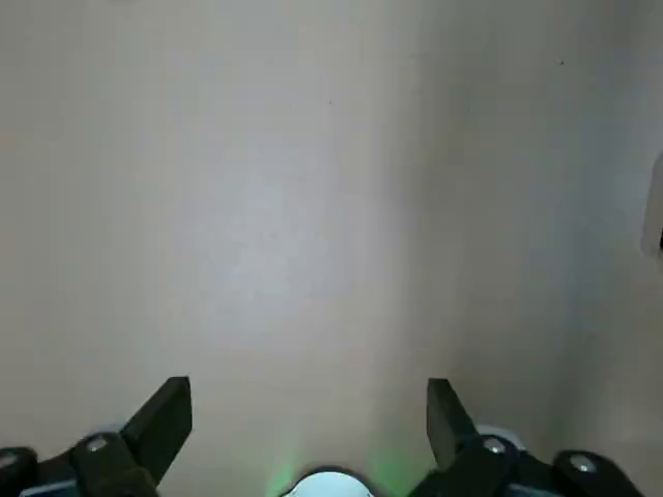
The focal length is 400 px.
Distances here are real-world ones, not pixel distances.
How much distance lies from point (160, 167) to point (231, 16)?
0.219 meters

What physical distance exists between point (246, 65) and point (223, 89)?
43mm

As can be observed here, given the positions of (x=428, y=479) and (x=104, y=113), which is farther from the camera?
(x=104, y=113)

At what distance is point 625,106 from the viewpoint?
20.45 inches

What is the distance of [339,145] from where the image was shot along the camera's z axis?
542mm

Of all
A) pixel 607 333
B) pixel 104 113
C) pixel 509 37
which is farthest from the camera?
pixel 607 333

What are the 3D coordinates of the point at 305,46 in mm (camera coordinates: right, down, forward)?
(-36, -267, 512)

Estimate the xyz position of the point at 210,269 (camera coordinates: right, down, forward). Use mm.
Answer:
(-180, 23, 591)

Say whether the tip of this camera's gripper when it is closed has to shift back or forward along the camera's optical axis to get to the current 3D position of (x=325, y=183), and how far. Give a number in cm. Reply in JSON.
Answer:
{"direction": "forward", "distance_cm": 39.9}

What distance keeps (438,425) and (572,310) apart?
1.866 feet

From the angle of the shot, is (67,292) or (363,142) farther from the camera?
(67,292)

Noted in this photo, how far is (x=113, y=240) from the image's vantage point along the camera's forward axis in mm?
584

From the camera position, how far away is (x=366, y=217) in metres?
0.565

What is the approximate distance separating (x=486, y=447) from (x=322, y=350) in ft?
1.757

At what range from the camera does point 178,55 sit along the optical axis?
1.701 feet

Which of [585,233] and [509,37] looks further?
[585,233]

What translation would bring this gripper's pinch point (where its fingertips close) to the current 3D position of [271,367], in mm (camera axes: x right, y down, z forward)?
(-88, 126, 472)

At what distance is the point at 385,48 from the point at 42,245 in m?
0.562

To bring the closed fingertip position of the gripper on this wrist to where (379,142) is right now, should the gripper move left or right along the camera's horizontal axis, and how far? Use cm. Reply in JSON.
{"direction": "right", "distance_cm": 7.0}

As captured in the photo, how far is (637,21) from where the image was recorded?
0.495 metres

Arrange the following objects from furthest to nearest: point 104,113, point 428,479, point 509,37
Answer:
point 104,113 → point 509,37 → point 428,479

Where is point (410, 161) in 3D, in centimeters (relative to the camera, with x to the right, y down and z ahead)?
(10.5, -12.6, 54.4)

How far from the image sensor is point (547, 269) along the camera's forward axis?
1.892 ft

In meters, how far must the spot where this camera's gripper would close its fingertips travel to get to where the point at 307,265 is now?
0.431

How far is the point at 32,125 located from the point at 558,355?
2.720 feet

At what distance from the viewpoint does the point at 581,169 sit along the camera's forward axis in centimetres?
54.1

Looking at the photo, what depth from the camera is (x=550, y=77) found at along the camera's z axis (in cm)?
51.3
